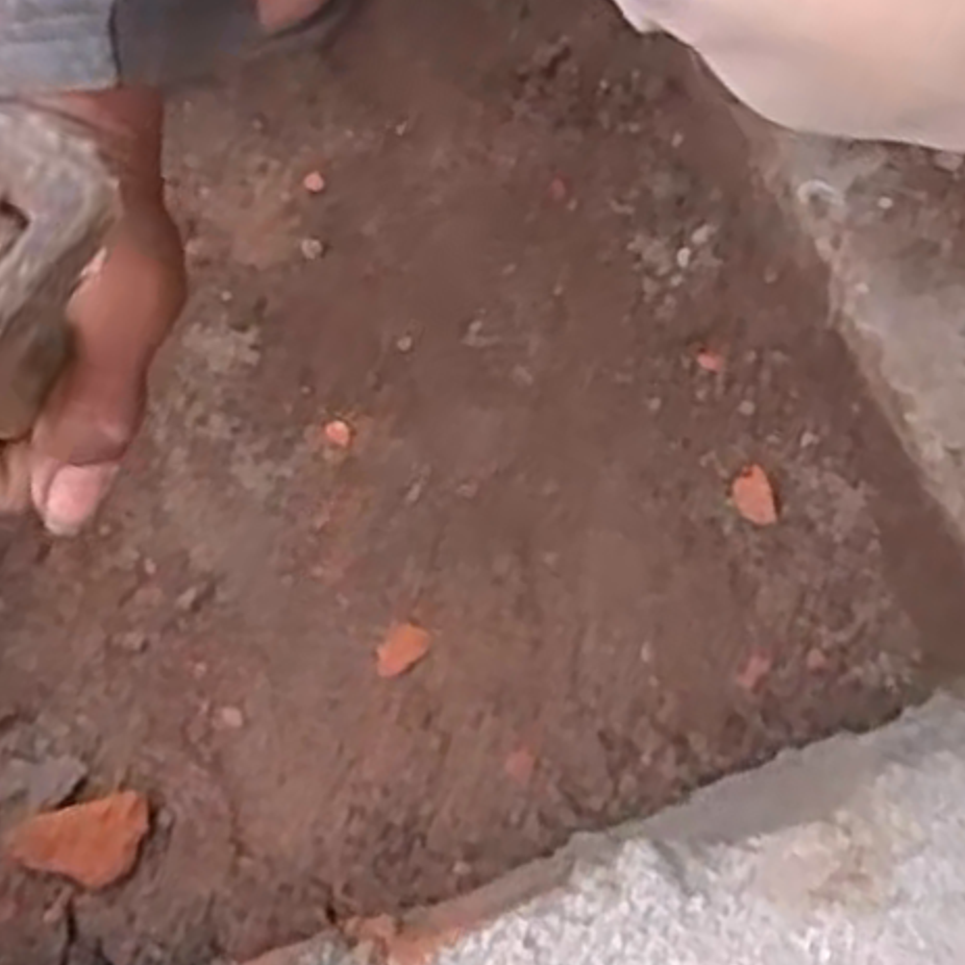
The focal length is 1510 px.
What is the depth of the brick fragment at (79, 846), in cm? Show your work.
Edges: (8, 856), (153, 813)
True span ≈ 5.9 cm
Span in the image = √((153 - 8)² + (856 - 813)²) = 151 px
Depth = focal length · true span / span in the image = 1510 · 5.9 / 151 = 59.0 cm
